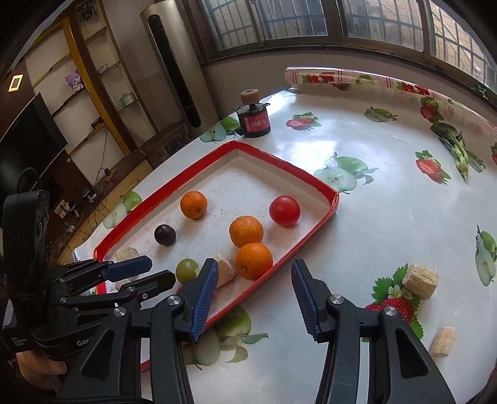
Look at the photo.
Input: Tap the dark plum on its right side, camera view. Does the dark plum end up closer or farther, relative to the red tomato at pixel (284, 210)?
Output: farther
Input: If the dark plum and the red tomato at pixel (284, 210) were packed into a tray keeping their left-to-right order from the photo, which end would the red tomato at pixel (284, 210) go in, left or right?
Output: right
